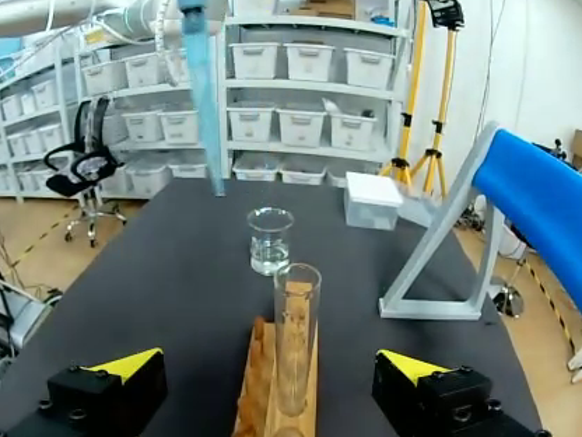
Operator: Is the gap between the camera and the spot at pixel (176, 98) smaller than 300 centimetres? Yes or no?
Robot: Yes.
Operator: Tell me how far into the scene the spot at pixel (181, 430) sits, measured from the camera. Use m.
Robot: 0.216 metres.
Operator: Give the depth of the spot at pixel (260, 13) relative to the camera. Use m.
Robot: 1.471 metres.
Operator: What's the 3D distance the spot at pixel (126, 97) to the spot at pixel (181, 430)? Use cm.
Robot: 265.7 centimetres.
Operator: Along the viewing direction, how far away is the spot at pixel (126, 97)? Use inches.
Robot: 84.2 inches.
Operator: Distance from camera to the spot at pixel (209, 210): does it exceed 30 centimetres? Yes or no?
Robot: Yes.
